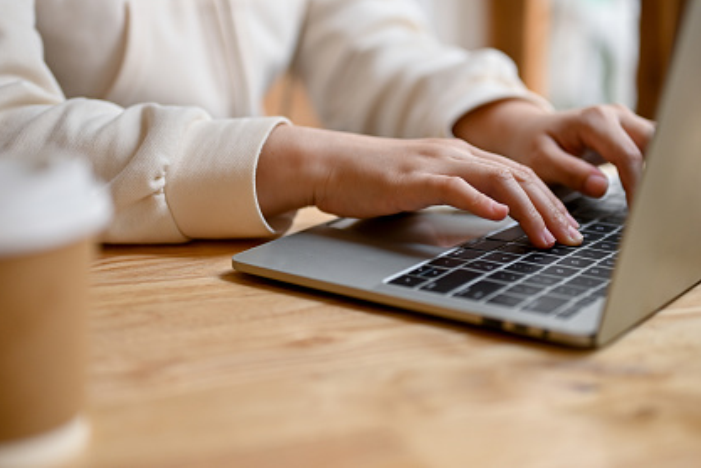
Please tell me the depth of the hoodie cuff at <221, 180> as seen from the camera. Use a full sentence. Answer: Measured from the camera, the hoodie cuff at <221, 180> is 77.1 centimetres away.
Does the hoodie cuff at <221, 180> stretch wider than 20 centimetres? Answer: no
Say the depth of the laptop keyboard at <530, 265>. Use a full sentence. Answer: From the viewpoint of this photo, the laptop keyboard at <530, 265> is 69.1 centimetres away.
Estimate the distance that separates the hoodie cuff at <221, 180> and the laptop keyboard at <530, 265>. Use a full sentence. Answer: The hoodie cuff at <221, 180> and the laptop keyboard at <530, 265> sit about 20.7 centimetres from each other.
